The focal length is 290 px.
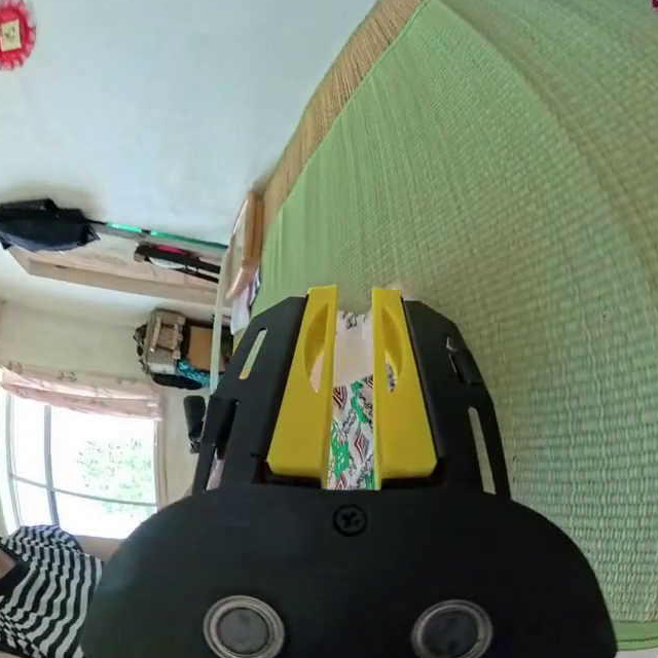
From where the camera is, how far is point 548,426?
154 mm

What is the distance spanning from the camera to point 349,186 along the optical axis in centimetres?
45.9

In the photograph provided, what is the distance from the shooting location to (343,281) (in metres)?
0.44

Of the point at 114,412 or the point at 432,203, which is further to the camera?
the point at 114,412

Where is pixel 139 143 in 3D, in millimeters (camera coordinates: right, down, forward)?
(-743, -673, 813)

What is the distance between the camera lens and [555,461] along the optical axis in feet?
0.47

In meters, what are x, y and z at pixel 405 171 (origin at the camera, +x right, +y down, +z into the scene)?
(0.096, -0.199, 0.321)

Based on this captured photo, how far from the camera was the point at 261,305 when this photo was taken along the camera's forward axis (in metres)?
0.93

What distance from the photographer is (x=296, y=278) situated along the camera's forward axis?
64.8 cm

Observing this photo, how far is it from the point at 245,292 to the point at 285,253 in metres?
0.45

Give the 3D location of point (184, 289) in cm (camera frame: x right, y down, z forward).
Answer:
(-124.5, -31.3, 229.0)

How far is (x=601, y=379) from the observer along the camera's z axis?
12.5 centimetres

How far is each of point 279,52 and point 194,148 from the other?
494 millimetres

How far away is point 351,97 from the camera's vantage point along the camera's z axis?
47.5cm

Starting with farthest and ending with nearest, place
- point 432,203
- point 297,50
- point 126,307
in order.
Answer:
point 126,307, point 297,50, point 432,203

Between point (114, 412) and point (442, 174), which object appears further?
point (114, 412)

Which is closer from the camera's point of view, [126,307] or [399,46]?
[399,46]

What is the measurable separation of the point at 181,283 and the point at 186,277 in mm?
184

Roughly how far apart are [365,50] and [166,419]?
140.76 inches

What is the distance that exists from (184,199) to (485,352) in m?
1.38

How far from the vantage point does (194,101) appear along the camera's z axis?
69.5 centimetres

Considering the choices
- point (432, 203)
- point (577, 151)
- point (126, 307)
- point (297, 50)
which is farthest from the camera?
point (126, 307)

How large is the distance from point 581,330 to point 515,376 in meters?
0.06
